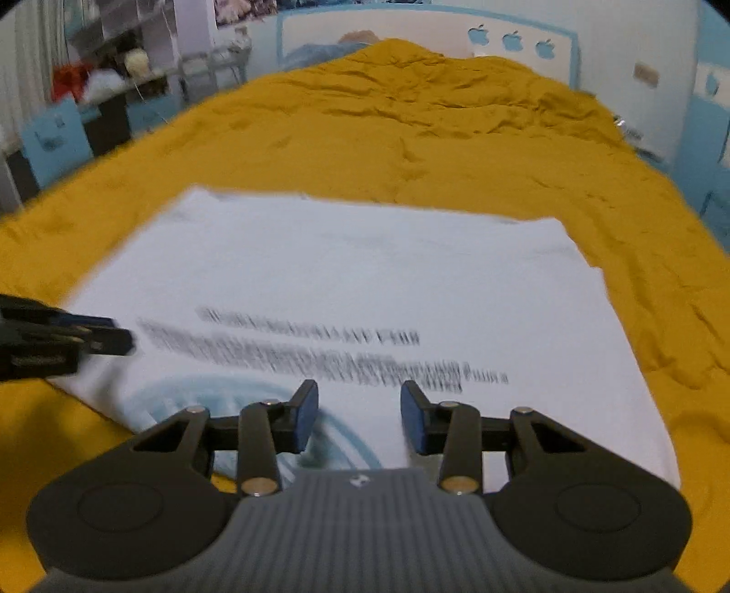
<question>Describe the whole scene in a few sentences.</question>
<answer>The view looks across a bed with a mustard-yellow cover towards a white headboard with light blue trim. A white piece of fabric with printed writing and a blue design lies on the bed, with a black gripper in front of it. Blurry furniture and household items stand in the background on the left.</answer>
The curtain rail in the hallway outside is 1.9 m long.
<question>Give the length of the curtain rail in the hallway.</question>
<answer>1.9 m</answer>
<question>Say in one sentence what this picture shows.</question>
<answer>A black robotic gripper is held over a bed with a yellow cover, on which a white piece of fabric with printing is spread out.</answer>
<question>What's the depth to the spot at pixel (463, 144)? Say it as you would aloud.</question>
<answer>Fifty-seven centimetres</answer>
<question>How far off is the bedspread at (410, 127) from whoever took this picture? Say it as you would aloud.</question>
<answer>Sixty-seven centimetres</answer>
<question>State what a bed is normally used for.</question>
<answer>A bed is normally used for sleeping or resting.</answer>
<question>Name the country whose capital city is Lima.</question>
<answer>Peru</answer>
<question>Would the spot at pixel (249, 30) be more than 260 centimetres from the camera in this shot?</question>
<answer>No</answer>
